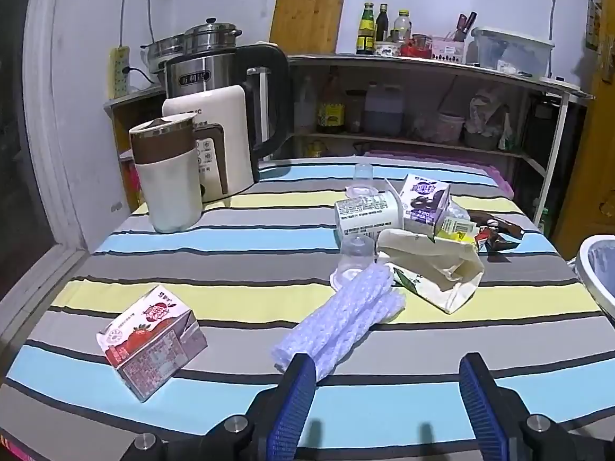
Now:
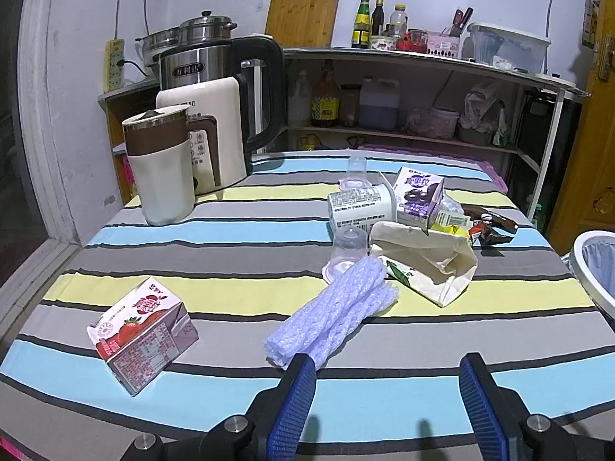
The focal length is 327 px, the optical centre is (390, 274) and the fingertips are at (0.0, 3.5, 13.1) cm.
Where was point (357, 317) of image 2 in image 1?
[365, 324]
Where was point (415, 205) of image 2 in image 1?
[422, 212]
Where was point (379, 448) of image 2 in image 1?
[384, 454]
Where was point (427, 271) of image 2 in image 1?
[433, 278]
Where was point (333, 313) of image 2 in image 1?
[341, 321]
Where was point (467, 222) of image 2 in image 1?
[474, 229]
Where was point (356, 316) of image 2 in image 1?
[363, 323]
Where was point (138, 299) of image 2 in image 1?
[147, 306]
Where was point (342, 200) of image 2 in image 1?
[349, 207]
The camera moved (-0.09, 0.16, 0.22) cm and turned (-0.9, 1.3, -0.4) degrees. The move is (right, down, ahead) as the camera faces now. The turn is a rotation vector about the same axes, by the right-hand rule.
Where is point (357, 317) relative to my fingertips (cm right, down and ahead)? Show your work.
In image 1: (365, 324)
Lens distortion: small
Corrected for the turn = (365, 324) rotated by (0.9, -1.3, 0.4) degrees = (357, 319)
Disparity in y = 319 - 317 = 2 px, too small to triangulate
Depth by eye: about 22.4 cm
Right of the camera = (x - centre x) * depth / focal length = (357 - 390) * 22.4 / 327 = -2.3 cm
Down from the camera = (y - centre y) * depth / focal length = (317 - 274) * 22.4 / 327 = 2.9 cm
From the fingertips = (right, down, depth) - fingertips = (-2.3, 2.9, 22.4) - (0.0, 3.5, 13.1) = (-2.3, -0.6, 9.3) cm
Would the fingertips close on that exact spot? no
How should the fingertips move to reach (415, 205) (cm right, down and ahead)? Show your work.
In image 1: (422, 212)
Lens distortion: small
Corrected for the turn = (422, 212) rotated by (0.9, -1.3, 0.4) degrees = (415, 207)
Disparity in y = 207 - 205 = 2 px, too small to triangulate
Depth by eye: about 31.2 cm
Right of the camera: about 2.5 cm
Down from the camera: about -6.7 cm
From the fingertips = (right, down, depth) - fingertips = (2.5, -6.7, 31.2) - (0.0, 3.5, 13.1) = (2.5, -10.2, 18.1) cm
Would the fingertips close on that exact spot? no
